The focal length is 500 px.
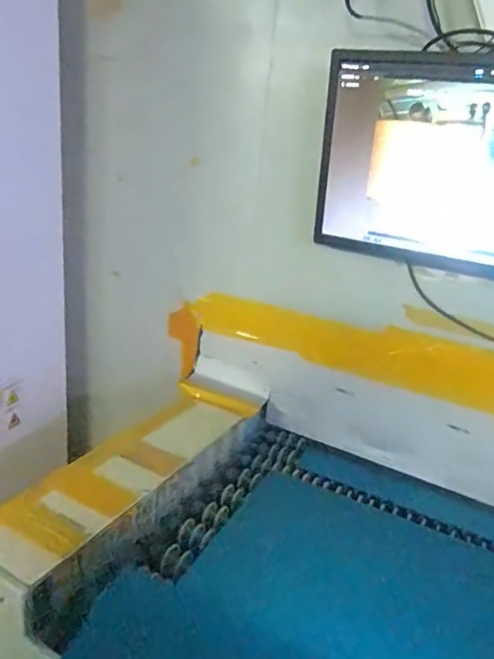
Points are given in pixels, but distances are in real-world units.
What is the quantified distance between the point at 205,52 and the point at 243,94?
120 mm

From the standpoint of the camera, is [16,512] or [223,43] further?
[223,43]

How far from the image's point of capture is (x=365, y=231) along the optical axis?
82.9 cm

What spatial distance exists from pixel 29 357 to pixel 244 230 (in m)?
0.567

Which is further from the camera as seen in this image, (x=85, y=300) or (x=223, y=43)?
(x=85, y=300)

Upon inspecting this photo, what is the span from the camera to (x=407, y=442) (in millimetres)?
936

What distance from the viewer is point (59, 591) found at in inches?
25.26

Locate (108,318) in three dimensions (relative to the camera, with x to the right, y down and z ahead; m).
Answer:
(-0.315, -0.027, 1.174)

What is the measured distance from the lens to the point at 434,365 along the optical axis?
2.903ft

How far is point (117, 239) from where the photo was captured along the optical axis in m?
1.155

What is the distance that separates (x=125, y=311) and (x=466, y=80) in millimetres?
814

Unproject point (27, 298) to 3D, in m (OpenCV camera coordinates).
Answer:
(-0.507, -0.074, 1.193)

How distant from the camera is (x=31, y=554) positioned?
63.9 cm

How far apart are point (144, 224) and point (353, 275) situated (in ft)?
1.619

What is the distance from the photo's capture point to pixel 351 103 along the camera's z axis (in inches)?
30.16

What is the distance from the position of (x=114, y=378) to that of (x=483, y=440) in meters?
0.777

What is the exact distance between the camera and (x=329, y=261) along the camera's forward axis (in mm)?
929

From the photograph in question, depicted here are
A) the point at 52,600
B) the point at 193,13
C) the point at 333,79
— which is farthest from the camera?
the point at 193,13

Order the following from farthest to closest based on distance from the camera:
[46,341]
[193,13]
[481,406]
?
[46,341] → [193,13] → [481,406]

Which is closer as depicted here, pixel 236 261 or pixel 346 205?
pixel 346 205

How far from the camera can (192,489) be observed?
0.899 m

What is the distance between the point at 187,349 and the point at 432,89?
68.8 centimetres

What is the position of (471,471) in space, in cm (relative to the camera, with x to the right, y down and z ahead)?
(39.9, 25.0, 88.5)
